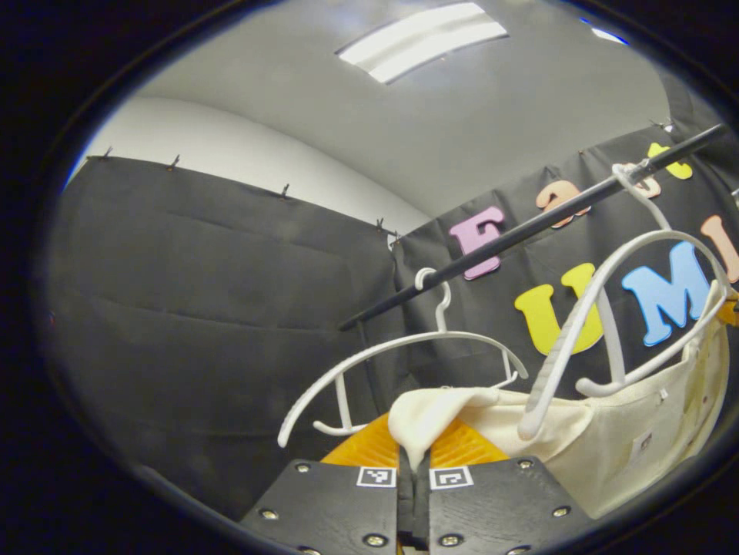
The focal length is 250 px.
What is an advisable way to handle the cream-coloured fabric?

Grip it gently, without pulling hard.

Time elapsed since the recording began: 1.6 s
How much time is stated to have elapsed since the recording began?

1.6 seconds

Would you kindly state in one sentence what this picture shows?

The picture shows a wide-angle view of a gripper grasping cream-coloured fabric near white hangers on a dark rod, with colourful letters on a black backdrop.

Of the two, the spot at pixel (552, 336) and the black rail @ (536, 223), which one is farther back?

the spot at pixel (552, 336)

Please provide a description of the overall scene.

A gripper with orange fingers holds a piece of cream-coloured fabric beneath a dark rod from which white hangers are suspended. Black sheeting covers the surrounding walls, and colourful letters are attached to it on the right. A bright rectangular light is visible on the ceiling above.

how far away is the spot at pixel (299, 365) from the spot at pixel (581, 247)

109.5 cm

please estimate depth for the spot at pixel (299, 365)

71.2 cm

